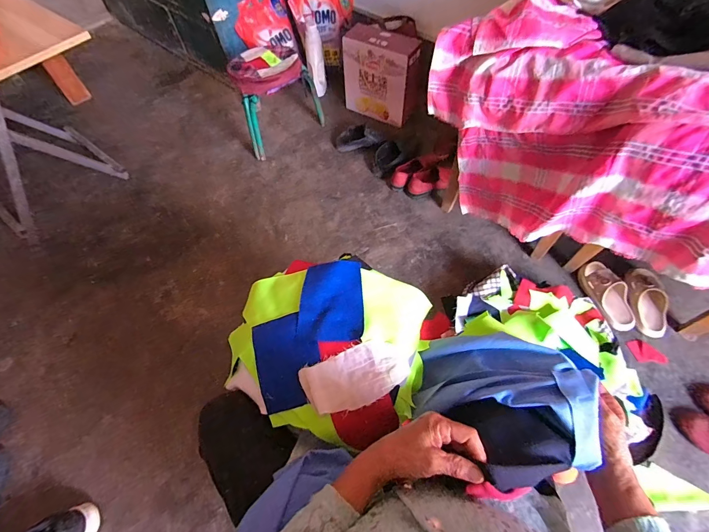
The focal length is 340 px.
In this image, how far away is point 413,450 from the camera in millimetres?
371

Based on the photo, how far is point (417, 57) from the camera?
1247 mm

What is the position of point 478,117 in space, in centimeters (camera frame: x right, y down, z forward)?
(32.9, -39.3, 90.4)

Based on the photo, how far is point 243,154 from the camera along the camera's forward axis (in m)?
1.439

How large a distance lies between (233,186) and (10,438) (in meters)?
0.990

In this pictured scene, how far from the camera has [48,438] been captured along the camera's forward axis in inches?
36.24

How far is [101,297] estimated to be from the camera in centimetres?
110.3

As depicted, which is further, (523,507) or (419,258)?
(419,258)

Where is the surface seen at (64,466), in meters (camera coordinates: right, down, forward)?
(-0.744, 0.513, 0.878)

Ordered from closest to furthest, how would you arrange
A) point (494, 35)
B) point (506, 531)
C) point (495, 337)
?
point (506, 531) < point (495, 337) < point (494, 35)

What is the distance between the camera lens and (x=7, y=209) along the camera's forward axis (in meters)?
1.226

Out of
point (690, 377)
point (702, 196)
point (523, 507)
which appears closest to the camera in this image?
point (523, 507)

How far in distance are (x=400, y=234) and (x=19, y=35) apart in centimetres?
124.0

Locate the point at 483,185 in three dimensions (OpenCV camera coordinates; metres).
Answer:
(0.395, -0.248, 1.048)

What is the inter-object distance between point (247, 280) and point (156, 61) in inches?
57.52

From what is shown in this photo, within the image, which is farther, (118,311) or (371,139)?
(371,139)

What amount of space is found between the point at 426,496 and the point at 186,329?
904 millimetres

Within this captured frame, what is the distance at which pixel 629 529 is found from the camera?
38.8cm

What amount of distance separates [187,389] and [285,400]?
1.831 ft

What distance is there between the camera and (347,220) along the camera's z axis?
49.60 inches

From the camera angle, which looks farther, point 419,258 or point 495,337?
point 419,258

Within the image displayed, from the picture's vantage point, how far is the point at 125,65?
174.4 centimetres

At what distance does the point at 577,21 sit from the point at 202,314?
4.011 ft
